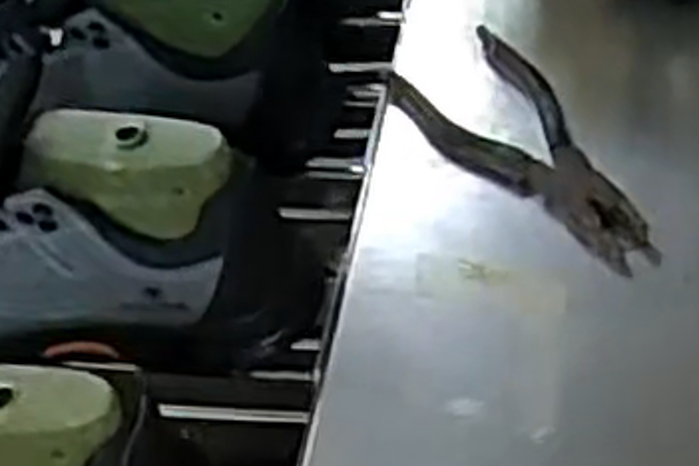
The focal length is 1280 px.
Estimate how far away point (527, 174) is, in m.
0.704
